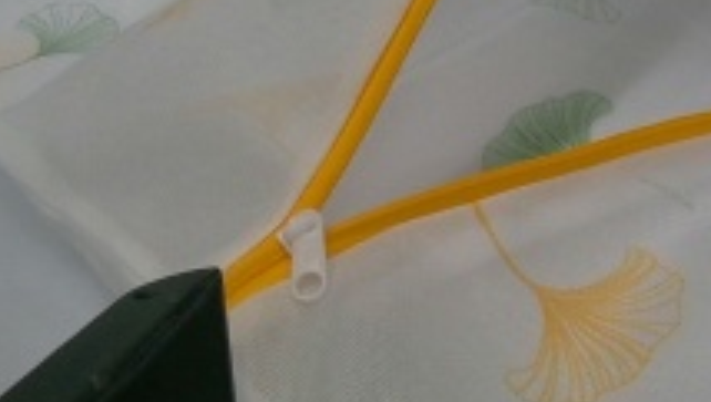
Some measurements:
1. Depth comparison between the orange zipper tape seen at (x=420, y=24) and the spot at pixel (x=443, y=187): which is farther?
Options: the orange zipper tape seen at (x=420, y=24) | the spot at pixel (x=443, y=187)
the orange zipper tape seen at (x=420, y=24)
2. depth of the spot at pixel (x=486, y=220)
Options: 31.0cm | 19.3cm | 12.0cm | 49.8cm
19.3cm
3. Tell me the distance from the camera to the spot at pixel (x=556, y=177).
Options: 20.0cm | 8.4cm | 5.5cm | 13.0cm
20.0cm
4. how far away is the spot at pixel (x=234, y=257) from the camera in this shot
Options: 19.7cm | 29.5cm | 8.8cm | 13.2cm
19.7cm
